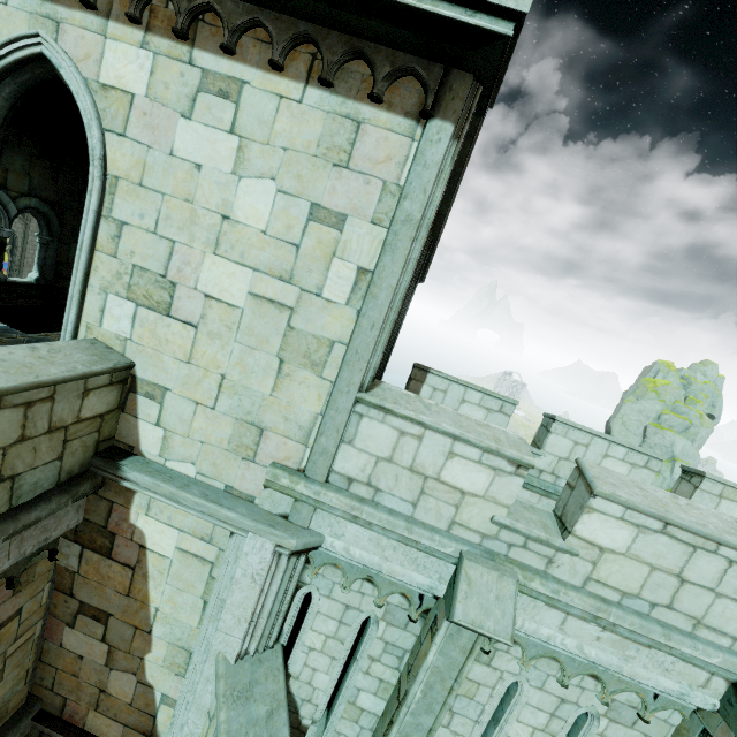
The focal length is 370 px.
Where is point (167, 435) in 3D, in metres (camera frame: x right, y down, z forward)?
(-2.63, 0.88, 4.82)

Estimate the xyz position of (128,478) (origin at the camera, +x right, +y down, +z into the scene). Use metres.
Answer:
(-3.00, 1.37, 4.60)

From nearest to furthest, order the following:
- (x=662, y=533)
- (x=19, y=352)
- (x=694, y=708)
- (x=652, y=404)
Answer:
1. (x=19, y=352)
2. (x=662, y=533)
3. (x=694, y=708)
4. (x=652, y=404)

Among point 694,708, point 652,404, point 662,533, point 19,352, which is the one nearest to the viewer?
point 19,352

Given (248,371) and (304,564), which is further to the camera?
(304,564)

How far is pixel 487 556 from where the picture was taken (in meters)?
4.33

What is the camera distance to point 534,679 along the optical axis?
192 inches

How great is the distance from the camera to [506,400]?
749 cm

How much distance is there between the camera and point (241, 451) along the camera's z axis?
4711 mm

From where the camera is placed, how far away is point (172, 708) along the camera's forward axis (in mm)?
5562

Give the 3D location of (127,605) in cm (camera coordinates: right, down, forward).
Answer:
(-351, 344, 536)

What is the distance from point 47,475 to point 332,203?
4.36m

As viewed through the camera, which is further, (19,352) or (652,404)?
(652,404)

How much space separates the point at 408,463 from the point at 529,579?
1.91 meters

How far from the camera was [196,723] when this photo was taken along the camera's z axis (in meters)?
5.11

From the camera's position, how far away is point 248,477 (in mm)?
4758

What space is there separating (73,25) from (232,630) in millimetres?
7435

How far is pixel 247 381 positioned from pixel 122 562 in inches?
132

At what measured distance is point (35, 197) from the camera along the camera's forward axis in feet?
28.1

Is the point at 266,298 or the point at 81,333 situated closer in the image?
the point at 266,298

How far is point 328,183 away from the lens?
4043 millimetres

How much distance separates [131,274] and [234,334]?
4.85 feet

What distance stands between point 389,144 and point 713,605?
6265 mm
